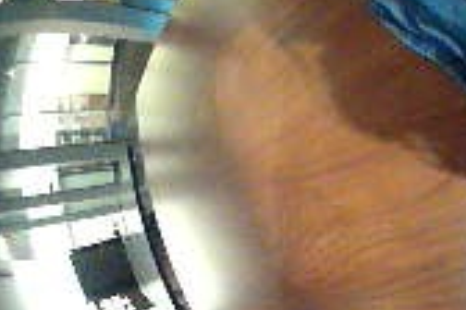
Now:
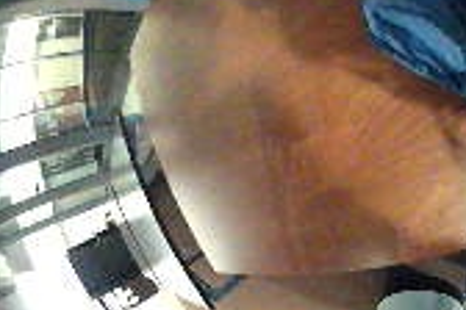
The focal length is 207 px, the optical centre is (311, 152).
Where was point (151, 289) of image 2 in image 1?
[148, 302]
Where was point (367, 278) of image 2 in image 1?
out of view
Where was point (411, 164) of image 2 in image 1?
out of view
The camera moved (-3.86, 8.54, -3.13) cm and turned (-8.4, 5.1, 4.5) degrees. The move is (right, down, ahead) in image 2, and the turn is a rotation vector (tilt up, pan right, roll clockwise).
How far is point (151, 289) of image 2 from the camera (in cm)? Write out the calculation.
Same point in image 1: (148, 302)
Lens distortion: too large to triangulate
Depth by eye ≈ 346.6 cm
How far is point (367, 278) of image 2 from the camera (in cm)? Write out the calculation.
Same point in image 1: out of view, so can't triangulate
Depth by eye ≈ 109.1 cm
